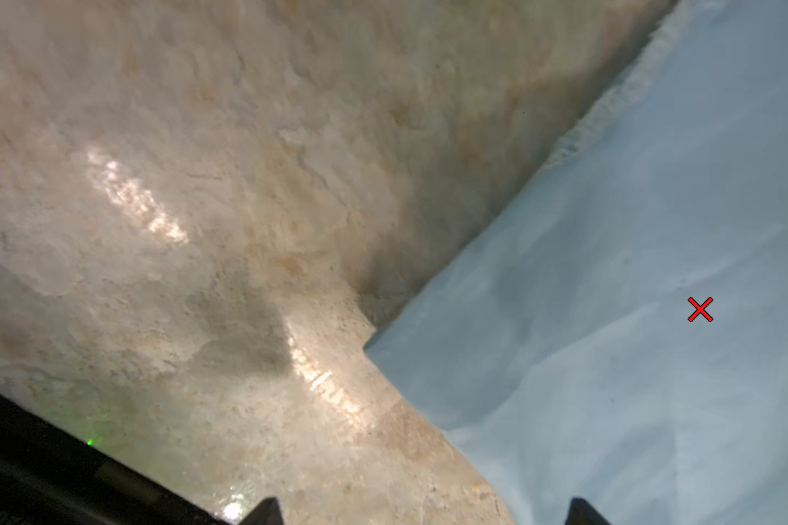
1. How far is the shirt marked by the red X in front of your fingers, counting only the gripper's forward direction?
Roughly 2.7 inches.
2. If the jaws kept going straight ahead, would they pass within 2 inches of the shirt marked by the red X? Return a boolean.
False
